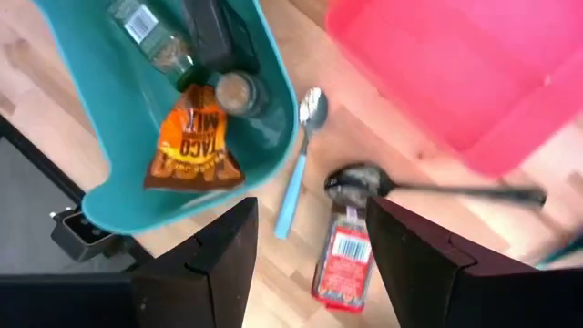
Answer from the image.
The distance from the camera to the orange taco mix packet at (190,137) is 25.0 cm.
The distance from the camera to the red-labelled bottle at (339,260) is 25.9 cm.
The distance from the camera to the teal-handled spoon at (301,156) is 31.1 cm.
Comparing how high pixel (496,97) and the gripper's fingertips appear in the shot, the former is higher.
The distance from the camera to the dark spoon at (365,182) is 29.5 cm.
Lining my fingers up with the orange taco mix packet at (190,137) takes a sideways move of 9.5 cm left.
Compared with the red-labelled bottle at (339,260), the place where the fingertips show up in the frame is higher.
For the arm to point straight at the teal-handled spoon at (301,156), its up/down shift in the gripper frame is 4.6 cm down.
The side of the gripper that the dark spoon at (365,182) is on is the right.
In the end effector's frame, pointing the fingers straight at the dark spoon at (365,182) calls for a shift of 6.3 cm right and 6.6 cm down.
